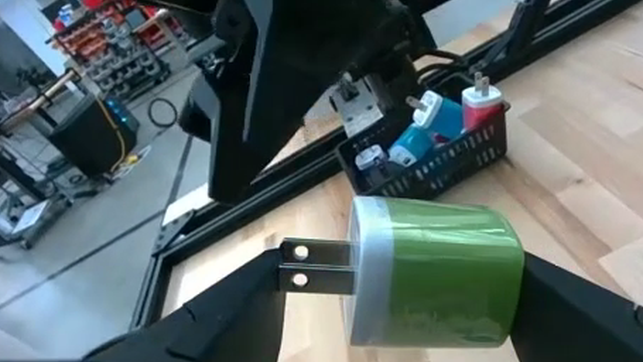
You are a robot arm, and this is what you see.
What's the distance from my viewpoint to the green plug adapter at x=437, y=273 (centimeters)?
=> 8.5 cm
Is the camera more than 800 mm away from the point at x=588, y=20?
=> no
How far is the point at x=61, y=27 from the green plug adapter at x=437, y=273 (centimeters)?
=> 567.0 cm
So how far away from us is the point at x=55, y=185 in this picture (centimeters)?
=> 417.3 cm
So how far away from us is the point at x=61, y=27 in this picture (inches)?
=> 190.6 in
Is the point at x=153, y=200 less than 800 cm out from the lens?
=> yes
